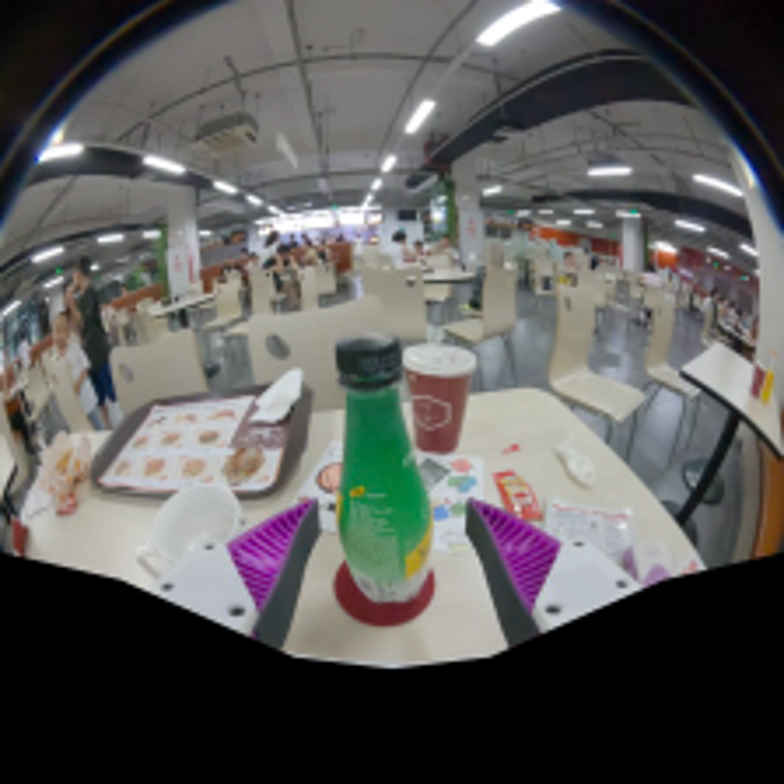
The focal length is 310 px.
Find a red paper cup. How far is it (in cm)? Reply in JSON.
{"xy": [439, 393], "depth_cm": 35.0}
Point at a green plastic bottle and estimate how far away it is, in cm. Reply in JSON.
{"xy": [379, 491], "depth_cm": 13.0}
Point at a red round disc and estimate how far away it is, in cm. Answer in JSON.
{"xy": [383, 614], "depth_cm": 20.2}
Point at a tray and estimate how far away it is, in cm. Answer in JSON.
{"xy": [194, 446], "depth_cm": 40.4}
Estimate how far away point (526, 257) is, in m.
5.688
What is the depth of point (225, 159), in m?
3.589
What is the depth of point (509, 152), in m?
4.127
